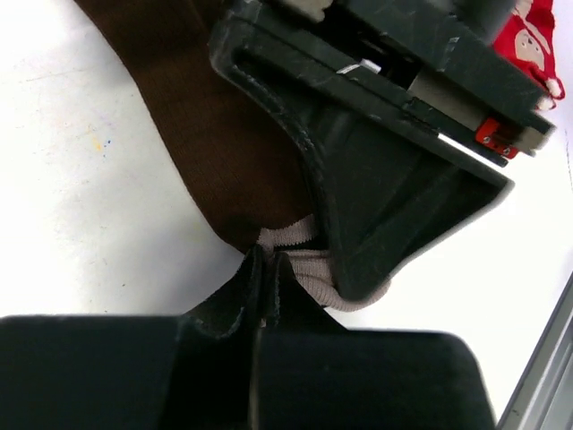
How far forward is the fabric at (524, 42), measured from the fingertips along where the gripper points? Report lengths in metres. 0.203 metres
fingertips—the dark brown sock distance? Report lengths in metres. 0.047 metres
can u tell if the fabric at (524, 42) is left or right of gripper right
